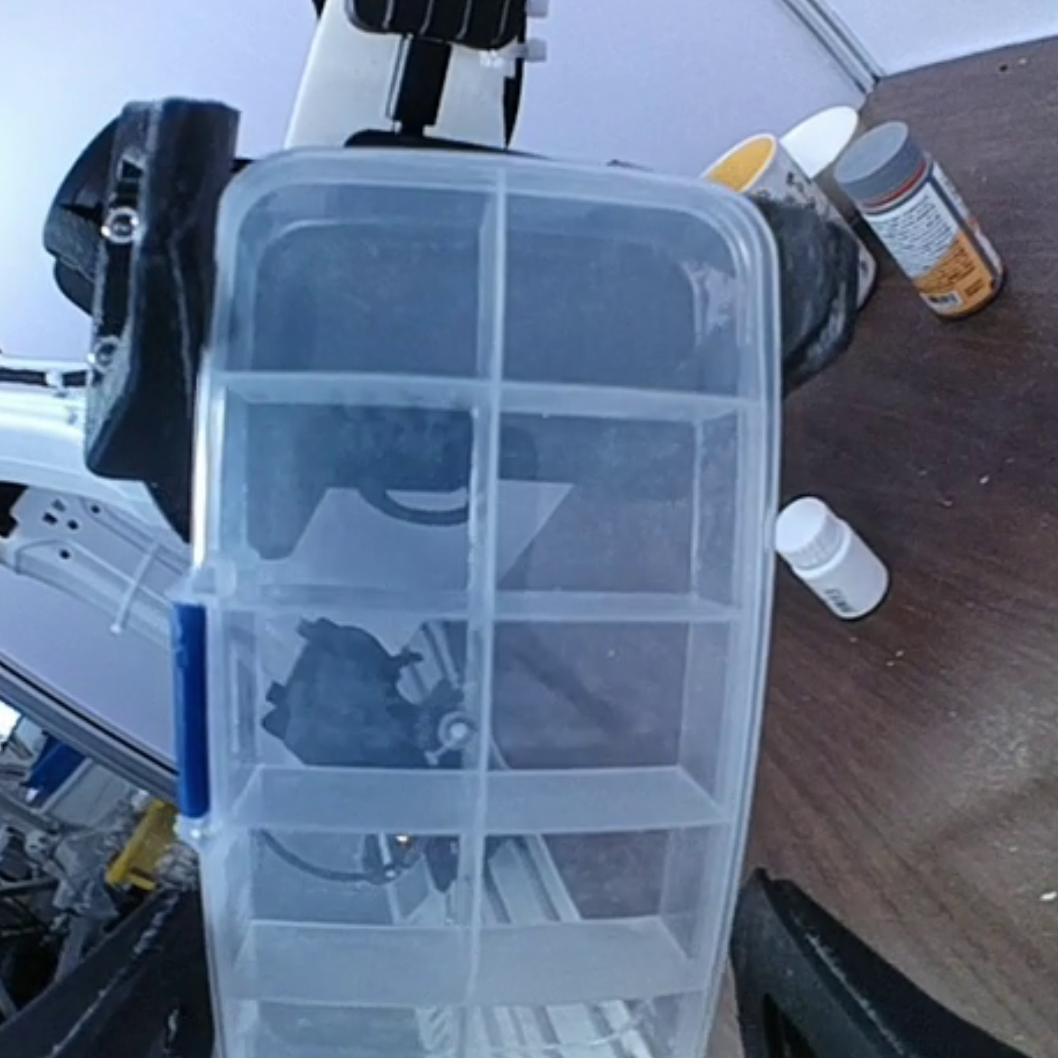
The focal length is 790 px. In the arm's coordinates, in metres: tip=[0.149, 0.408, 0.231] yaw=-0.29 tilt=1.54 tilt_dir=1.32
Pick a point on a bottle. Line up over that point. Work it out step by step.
Bottle: pixel (828, 555)
Spot straight below the gripper: (474, 934)
Offset right in the image ~ 0.051 m
Offset up in the image ~ 0.217 m
Image right, in the arm's axes = (cos(yaw), sin(yaw)) = (cos(-0.29), sin(-0.29)) = (0.958, -0.286)
Image up, in the arm's axes = (-sin(yaw), cos(yaw)) = (0.286, 0.958)
Move = offset right * image right + offset up * image up = 0.051 * (0.958, -0.286) + 0.217 * (0.286, 0.958) = (0.111, 0.193) m
Target = tip + move = (0.149, 0.408) + (0.111, 0.193) = (0.260, 0.601) m
Distance to move = sqrt(0.111**2 + 0.193**2) = 0.223 m
Lined up before the move (within 0.02 m)? 0.223 >= 0.02, so no
